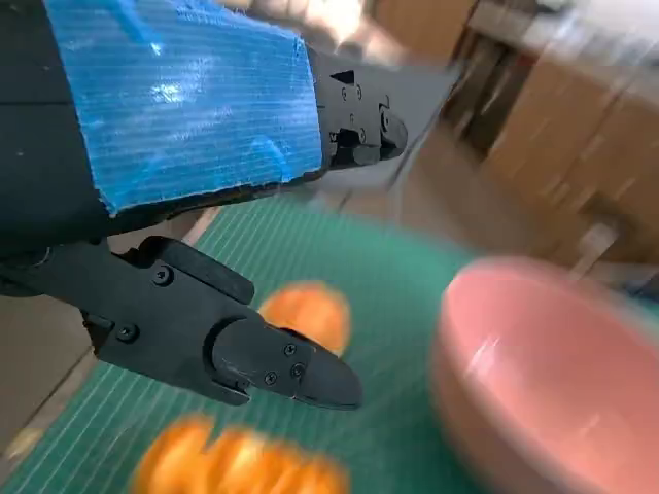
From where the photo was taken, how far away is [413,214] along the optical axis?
2043mm

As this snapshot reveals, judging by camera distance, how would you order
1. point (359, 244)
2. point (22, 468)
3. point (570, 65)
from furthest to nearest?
point (570, 65), point (359, 244), point (22, 468)

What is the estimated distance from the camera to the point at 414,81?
93.9cm

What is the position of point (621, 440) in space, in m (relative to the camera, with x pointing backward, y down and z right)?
(-0.298, 0.143, 0.219)

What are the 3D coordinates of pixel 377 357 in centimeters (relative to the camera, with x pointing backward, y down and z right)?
(-34.6, 9.3, 4.2)

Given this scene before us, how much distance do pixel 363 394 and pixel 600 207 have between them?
199.3cm

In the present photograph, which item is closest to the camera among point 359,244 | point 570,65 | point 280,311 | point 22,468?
point 22,468

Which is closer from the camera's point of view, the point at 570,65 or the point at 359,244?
the point at 359,244

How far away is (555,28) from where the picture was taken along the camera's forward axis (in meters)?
2.366

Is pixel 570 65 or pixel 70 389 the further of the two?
pixel 570 65

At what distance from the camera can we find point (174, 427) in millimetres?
219

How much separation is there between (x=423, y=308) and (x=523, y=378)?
0.111 meters

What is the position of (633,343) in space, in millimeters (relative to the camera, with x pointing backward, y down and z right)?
(-322, 76, 246)

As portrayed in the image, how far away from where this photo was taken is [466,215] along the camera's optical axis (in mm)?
2167

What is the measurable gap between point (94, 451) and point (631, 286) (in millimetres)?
1813

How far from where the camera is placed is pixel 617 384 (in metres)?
0.321

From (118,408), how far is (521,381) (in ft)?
1.020

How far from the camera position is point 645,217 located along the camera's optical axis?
165.1 cm

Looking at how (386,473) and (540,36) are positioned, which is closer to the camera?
(386,473)

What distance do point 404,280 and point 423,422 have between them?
0.549ft

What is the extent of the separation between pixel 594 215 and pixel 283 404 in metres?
2.052

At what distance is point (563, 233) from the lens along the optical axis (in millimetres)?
2025

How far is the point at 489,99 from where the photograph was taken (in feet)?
9.353
